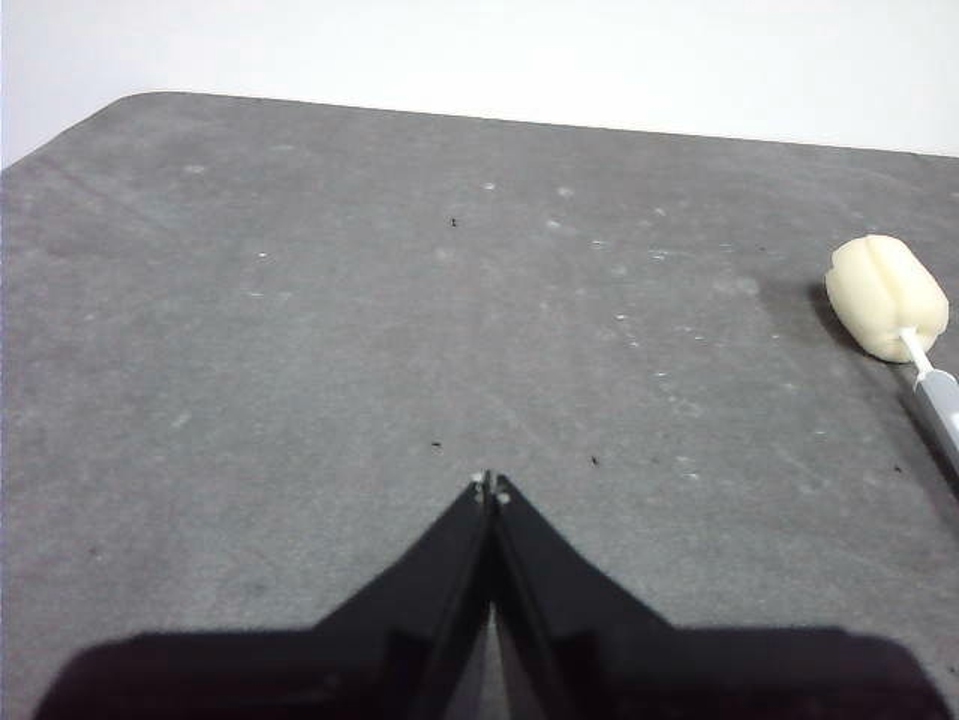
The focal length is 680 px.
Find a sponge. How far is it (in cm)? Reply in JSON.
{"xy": [880, 288], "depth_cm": 38.9}
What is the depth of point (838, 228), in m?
0.560
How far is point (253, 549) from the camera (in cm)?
25.3
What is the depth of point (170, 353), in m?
0.346
